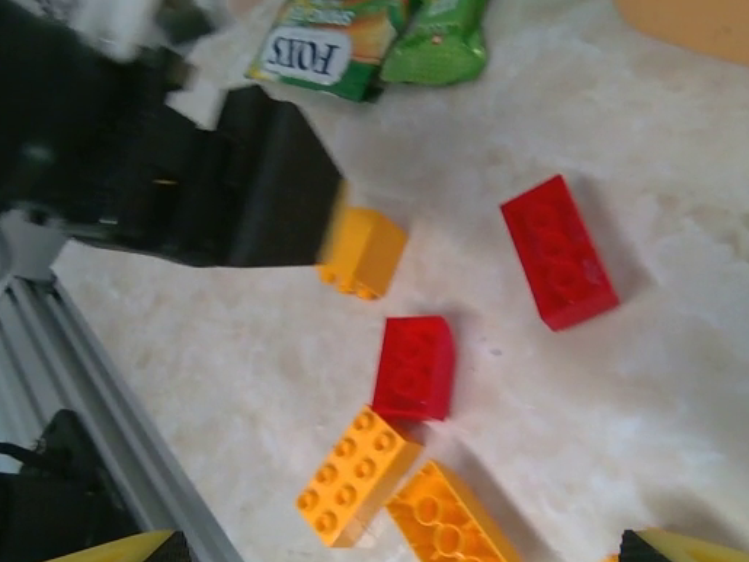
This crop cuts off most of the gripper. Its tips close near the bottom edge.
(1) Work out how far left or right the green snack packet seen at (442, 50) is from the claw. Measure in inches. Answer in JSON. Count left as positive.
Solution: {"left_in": -1.0}
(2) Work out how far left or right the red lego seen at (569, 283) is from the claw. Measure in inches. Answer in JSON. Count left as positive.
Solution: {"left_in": -2.8}
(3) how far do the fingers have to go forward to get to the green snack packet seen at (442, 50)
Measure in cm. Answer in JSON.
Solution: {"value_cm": 31.2}
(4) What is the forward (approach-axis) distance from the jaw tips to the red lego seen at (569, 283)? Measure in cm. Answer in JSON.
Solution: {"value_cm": 16.2}
